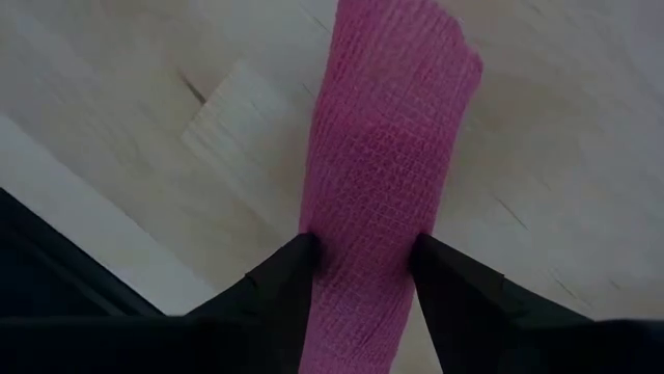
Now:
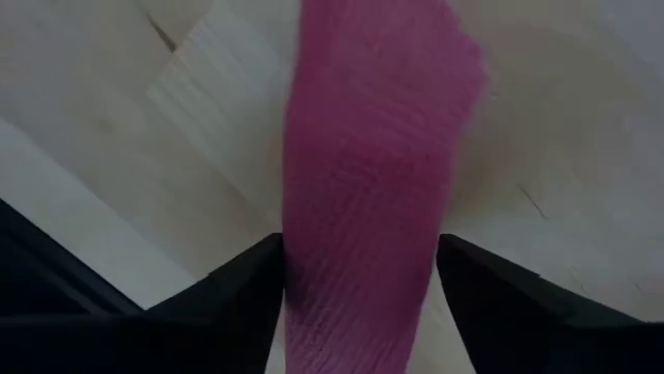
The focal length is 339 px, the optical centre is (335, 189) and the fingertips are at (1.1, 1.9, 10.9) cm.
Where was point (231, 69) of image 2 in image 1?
[251, 115]
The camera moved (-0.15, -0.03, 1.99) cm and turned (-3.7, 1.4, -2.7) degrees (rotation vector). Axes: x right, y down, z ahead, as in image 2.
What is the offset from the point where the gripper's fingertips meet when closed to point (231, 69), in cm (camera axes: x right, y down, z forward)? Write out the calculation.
In image 1: (251, 115)
Lens distortion: small
Corrected for the turn = (251, 115) rotated by (3.7, -1.4, 2.7) degrees = (245, 87)
Shift in y = 87 - 69 = 18 px
Pixels from centre = 87 - 189 = -102 px
Depth = (focal length * move down - pixels from centre * move ahead) / shift = (339 * (-0.03) - (-102) * 1.99) / 18 = (-10.17 - (-202.98)) / 18 = 192.81 / 18 = 10.7 cm
Right of the camera = (x - centre x) * depth / focal length = (231 - 335) * 10.7 / 339 = -3.3 cm
Down from the camera = (y - centre y) * depth / focal length = (69 - 189) * 10.7 / 339 = -3.8 cm
Offset = (right, down, depth) - fingertips = (-3.3, -3.8, 10.7) - (1.1, 1.9, 10.9) = (-4.4, -5.7, -0.2) cm
Between the fingers? no
